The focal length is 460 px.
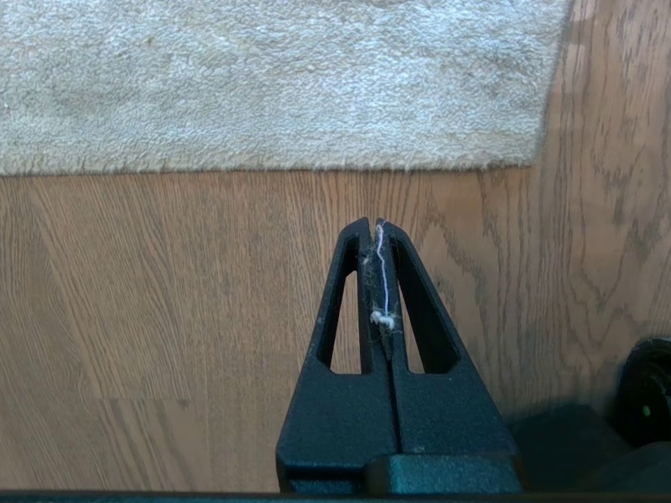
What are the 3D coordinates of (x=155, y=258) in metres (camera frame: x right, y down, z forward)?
(-0.187, 0.008, 0.475)

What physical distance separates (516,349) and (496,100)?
0.900ft

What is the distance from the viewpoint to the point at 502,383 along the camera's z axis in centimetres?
52.5

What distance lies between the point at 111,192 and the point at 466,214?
0.349 m

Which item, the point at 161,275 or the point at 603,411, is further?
the point at 603,411

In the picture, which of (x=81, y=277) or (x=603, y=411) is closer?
(x=81, y=277)

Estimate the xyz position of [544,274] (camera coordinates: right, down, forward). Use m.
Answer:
(0.215, 0.024, 0.469)

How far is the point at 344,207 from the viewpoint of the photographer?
0.447 meters

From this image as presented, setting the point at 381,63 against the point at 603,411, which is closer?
the point at 381,63

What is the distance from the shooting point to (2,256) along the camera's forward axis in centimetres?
48.1

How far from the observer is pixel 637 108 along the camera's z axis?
40.1 cm

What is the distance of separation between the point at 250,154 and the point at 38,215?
9.26 inches

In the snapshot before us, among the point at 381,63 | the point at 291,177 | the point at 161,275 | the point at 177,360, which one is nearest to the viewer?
the point at 381,63

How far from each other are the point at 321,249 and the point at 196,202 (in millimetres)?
133

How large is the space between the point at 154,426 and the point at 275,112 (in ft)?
1.376

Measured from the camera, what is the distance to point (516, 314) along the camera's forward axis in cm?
48.8

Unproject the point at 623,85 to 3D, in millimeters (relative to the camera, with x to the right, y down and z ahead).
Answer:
(249, -143, 394)

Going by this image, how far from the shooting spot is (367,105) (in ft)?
1.284

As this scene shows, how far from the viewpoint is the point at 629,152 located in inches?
16.41

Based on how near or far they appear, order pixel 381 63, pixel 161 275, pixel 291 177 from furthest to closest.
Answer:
pixel 161 275 → pixel 291 177 → pixel 381 63

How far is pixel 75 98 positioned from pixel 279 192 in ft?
0.649

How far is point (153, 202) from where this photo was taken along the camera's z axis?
1.476 feet

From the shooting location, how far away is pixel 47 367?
53.9 cm
